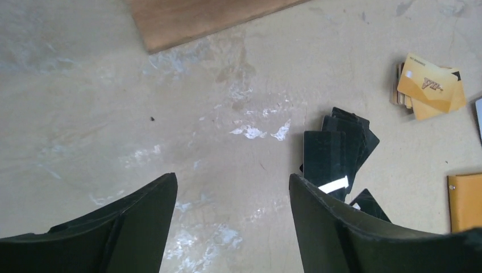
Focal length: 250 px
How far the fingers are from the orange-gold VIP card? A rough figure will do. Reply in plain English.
Around 12 inches to the orange-gold VIP card.
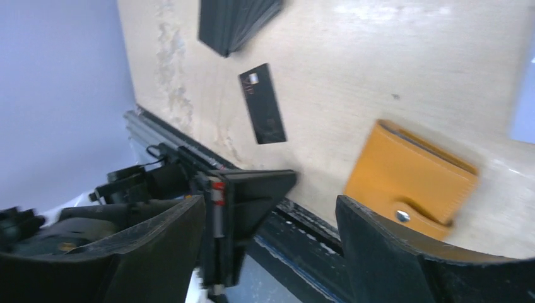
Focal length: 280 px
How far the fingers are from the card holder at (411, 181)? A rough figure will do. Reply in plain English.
Around 4 inches to the card holder.
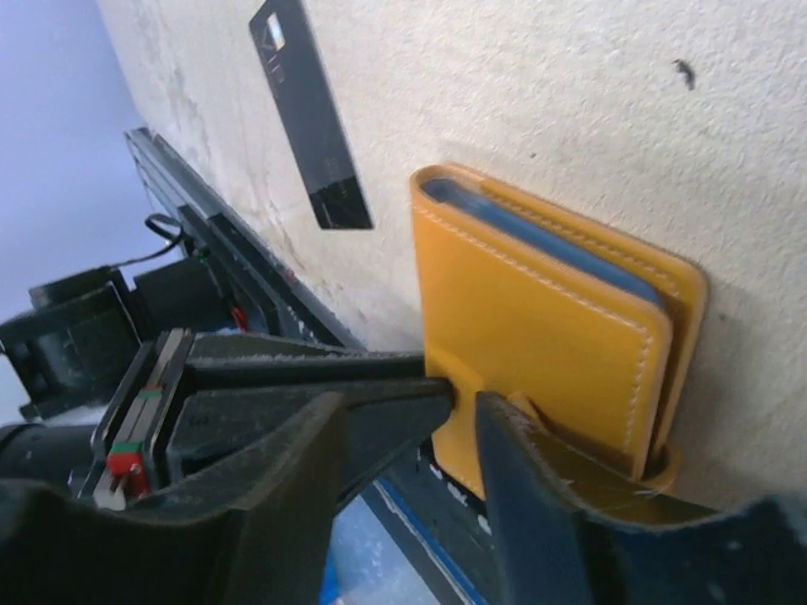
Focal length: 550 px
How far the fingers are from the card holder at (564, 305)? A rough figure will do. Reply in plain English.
Around 2 inches to the card holder.
